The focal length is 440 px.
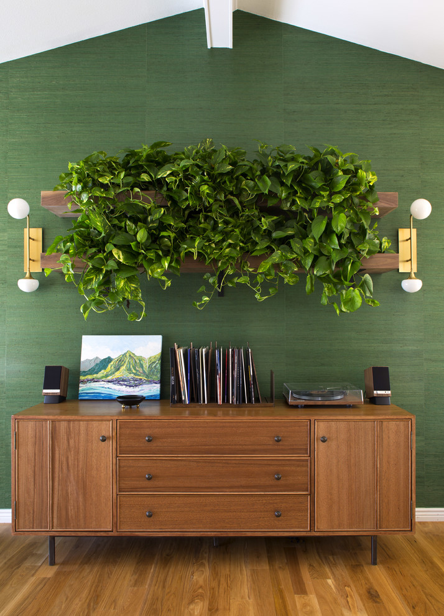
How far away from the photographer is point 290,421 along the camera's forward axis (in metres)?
2.11

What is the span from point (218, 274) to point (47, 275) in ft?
3.10

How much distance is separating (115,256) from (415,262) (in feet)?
5.67

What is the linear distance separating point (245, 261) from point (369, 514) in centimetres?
136

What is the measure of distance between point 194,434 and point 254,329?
0.76 metres

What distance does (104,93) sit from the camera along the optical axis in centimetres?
262

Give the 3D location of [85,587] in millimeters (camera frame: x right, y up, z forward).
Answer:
(-604, -1234, 1929)

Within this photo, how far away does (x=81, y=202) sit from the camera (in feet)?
6.86

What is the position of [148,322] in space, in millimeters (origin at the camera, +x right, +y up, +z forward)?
(-437, -84, 2604)

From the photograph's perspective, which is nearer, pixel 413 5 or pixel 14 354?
pixel 413 5

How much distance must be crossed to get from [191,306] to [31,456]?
1.15m

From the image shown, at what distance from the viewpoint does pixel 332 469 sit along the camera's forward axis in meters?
2.10

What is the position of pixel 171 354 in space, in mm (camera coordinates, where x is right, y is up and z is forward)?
(-272, -252, 2336)

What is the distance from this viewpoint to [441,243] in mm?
2629

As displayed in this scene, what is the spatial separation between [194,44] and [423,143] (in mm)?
1499

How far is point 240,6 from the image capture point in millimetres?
2576

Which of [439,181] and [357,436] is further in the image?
[439,181]

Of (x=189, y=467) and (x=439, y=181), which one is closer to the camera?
(x=189, y=467)

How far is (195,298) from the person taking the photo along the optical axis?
102 inches

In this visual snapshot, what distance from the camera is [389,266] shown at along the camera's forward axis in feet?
7.52

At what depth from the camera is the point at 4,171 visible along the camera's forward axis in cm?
263
